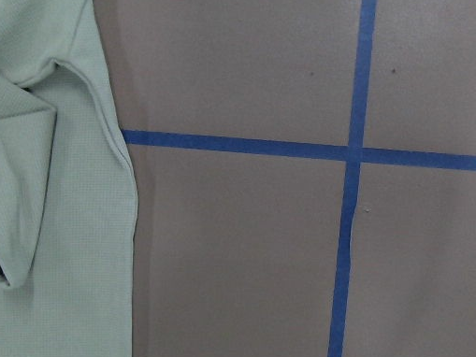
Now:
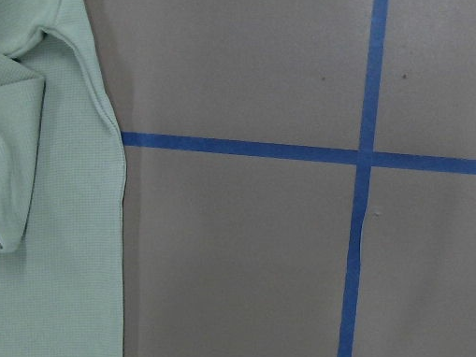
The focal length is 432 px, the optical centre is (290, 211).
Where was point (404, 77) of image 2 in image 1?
[394, 71]
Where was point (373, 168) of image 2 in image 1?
[363, 164]
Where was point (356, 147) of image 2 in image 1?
[345, 142]
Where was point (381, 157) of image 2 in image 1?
[370, 153]
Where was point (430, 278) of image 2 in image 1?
[422, 275]
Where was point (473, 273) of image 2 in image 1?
[465, 270]
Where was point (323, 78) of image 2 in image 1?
[311, 74]
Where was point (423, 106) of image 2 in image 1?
[413, 100]
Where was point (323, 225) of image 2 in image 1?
[312, 223]
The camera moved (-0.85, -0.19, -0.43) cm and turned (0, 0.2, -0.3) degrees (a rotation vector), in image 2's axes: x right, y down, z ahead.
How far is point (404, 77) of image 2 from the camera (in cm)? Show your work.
In image 1: (394, 71)
Lens distortion: small
Corrected for the turn = (394, 71) rotated by (0, -0.2, 0.3) degrees = (393, 72)
Shift in x = 393 - 404 = -11 px
Pixels from centre = 393 - 290 = 103 px
Depth = (focal length * move right - pixels from centre * move ahead) / shift = (432 * (-0.85) - 103 * (-0.43)) / (-11) = (-367.2 - (-44.29)) / (-11) = -322.91 / (-11) = 29.4 cm
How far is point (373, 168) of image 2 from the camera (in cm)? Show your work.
In image 1: (363, 164)
Lens distortion: small
Corrected for the turn = (363, 164) rotated by (0, -0.2, 0.3) degrees = (362, 164)
Shift in x = 362 - 373 = -11 px
Pixels from centre = 362 - 290 = 72 px
Depth = (focal length * move right - pixels from centre * move ahead) / shift = (432 * (-0.85) - 72 * (-0.43)) / (-11) = (-367.2 - (-30.96)) / (-11) = -336.24 / (-11) = 30.6 cm
